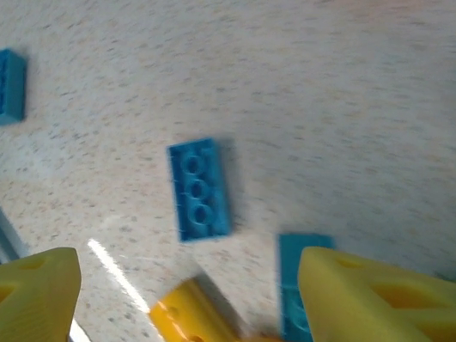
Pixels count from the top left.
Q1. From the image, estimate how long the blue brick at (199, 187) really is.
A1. 6.3 centimetres.

